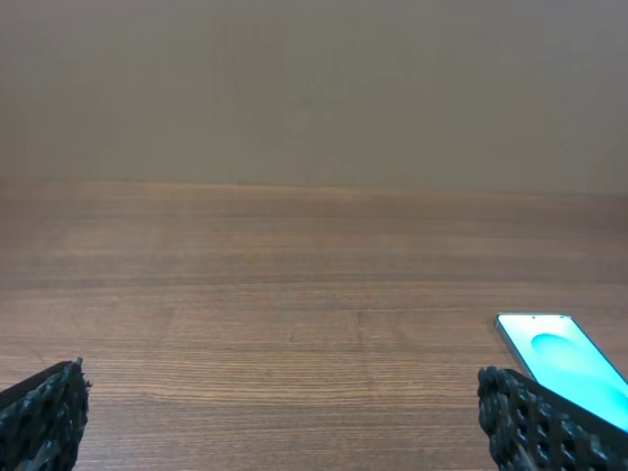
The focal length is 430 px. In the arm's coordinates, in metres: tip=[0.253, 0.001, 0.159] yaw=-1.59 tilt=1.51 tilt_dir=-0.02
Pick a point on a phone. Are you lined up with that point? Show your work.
Phone: at (558, 353)
Going straight down, the gripper lands: below the picture
Error right in the picture ≈ 0.223 m
Error up in the picture ≈ 0.184 m
Picture right, in the arm's axes = (cos(yaw), sin(yaw)) = (cos(-1.59), sin(-1.59)) = (-0.019, -1.000)
Picture up, in the arm's axes = (-sin(yaw), cos(yaw)) = (1.000, -0.019)
Move = error right × picture right + error up × picture up = 0.223 × (-0.019, -1.000) + 0.184 × (1.000, -0.019) = (0.180, -0.226) m
New position = tip + move = (0.253, 0.001) + (0.180, -0.226) = (0.433, -0.225) m
Length of the move = √(0.180² + (-0.226)²) = 0.289 m
Lined up (within 0.02 m)? 0.289 ≥ 0.02, so no
